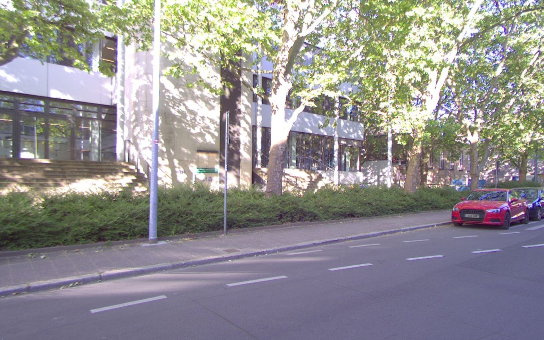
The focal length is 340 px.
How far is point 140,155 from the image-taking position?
16530mm

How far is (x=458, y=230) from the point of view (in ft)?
37.0

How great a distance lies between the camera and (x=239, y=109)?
19498 mm

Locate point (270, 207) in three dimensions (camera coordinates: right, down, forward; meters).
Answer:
(-0.04, 1.12, 10.78)

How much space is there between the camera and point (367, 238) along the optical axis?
9.91m

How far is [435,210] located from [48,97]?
20.5 m

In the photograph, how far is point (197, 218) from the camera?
29.9 feet

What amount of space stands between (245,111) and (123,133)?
21.9 feet

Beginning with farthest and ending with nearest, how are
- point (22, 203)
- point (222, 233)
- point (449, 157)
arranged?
point (449, 157) > point (222, 233) > point (22, 203)

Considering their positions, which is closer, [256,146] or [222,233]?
[222,233]

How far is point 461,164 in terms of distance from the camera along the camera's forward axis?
55.8 metres

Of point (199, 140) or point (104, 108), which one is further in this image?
point (104, 108)

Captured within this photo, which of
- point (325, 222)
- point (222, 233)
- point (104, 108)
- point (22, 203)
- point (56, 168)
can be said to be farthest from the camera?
point (104, 108)

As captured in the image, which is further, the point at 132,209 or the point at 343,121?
the point at 343,121

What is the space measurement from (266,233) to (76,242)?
4.49 metres

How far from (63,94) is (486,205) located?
20069mm

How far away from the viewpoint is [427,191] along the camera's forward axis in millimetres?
17574

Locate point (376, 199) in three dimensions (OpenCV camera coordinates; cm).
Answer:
(456, 123, 1497)

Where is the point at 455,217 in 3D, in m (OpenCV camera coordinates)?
(6.90, 1.72, 12.89)

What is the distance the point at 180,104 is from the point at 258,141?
5867mm

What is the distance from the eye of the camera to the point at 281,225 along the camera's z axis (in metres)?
10.6

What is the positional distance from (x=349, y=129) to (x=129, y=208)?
27788 millimetres

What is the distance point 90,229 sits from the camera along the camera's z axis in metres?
7.34
